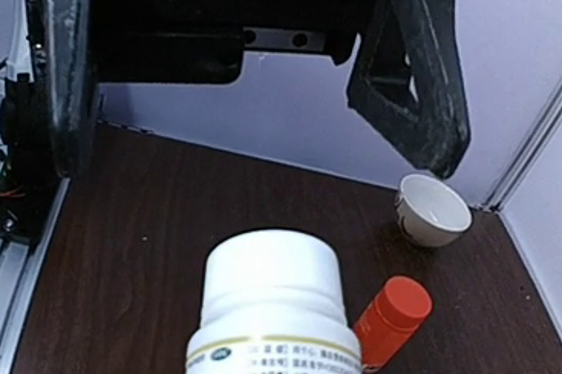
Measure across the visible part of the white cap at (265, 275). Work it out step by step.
Actual size: about 2.6 cm
Opposite edges: (205, 276), (338, 275)
Size in the image = sqrt((338 - 205)^2 + (276 - 275)^2) = 133 px
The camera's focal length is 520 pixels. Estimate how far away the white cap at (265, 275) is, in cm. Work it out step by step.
Distance from the camera = focal length * actual size / size in the image = 520 * 2.6 / 133 = 10.2 cm
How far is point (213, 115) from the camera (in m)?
0.772
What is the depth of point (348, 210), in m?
0.736
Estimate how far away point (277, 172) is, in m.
0.752
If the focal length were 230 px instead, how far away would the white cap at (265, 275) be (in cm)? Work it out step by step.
Distance from the camera = focal length * actual size / size in the image = 230 * 2.6 / 133 = 4.5 cm
